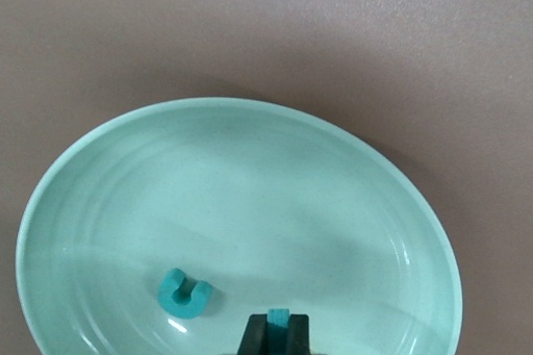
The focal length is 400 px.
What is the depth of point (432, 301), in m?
0.181
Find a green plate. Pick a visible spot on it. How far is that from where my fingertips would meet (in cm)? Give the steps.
Where the fingertips would meet: pixel (277, 338), depth ≈ 16.4 cm
Green plate: pixel (254, 197), depth ≈ 18.2 cm
Forward = object depth - fingertip depth = 18.2 - 16.4 = 1.8 cm
Right of the fingertips ≈ -1.2 cm
Down from the fingertips ≈ -5.7 cm
Straight-line distance = sqrt(forward^2 + right^2 + down^2) = sqrt(1.8^2 + (-1.2)^2 + (-5.7)^2) = 6.1 cm
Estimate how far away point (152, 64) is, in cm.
16.8
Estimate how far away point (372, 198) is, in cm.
17.4
